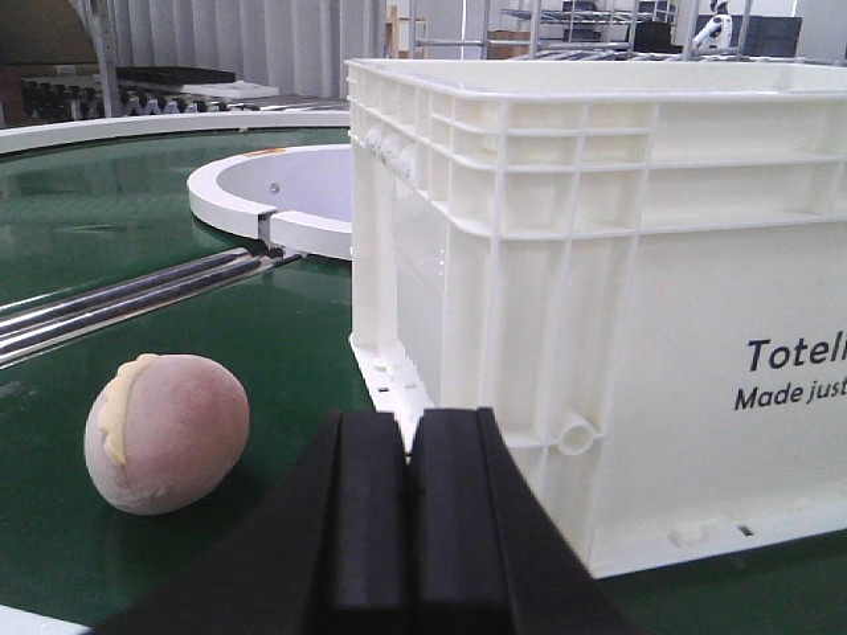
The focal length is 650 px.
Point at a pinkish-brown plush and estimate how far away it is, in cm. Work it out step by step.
Pixel: (167, 433)
Opposite edges: (166, 355), (166, 512)
Size in pixels = 512 − 355 = 157 px
True size ≈ 7.9 cm
Depth = focal length × true size ÷ size in pixels = 650 × 7.9 ÷ 157 = 32.7 cm
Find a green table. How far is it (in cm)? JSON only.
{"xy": [264, 345], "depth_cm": 53.2}
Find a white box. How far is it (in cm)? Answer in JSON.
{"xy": [622, 331], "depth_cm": 25.7}
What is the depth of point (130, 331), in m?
0.550
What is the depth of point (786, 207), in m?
0.254
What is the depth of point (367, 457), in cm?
9.6
